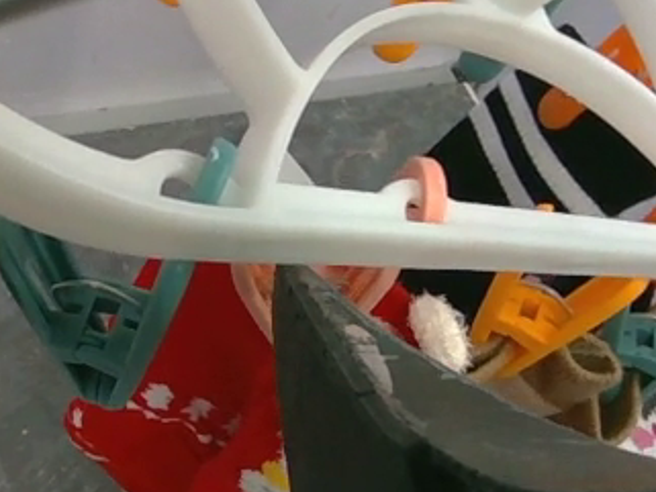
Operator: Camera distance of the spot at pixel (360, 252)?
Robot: I'd say 14.2 centimetres.
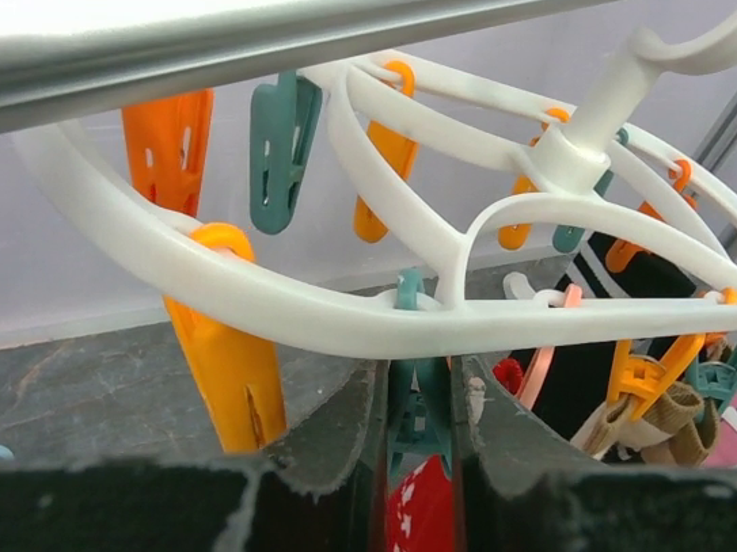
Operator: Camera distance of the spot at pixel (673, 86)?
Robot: I'd say 65.6 centimetres.
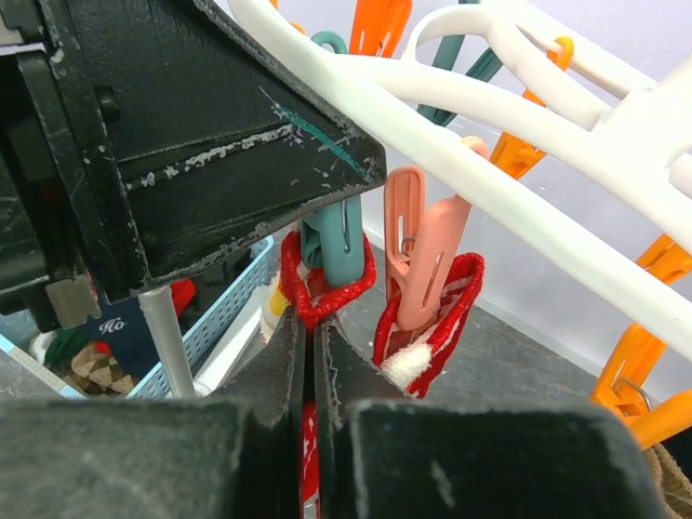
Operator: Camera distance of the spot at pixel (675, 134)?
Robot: I'd say 14.4 centimetres.
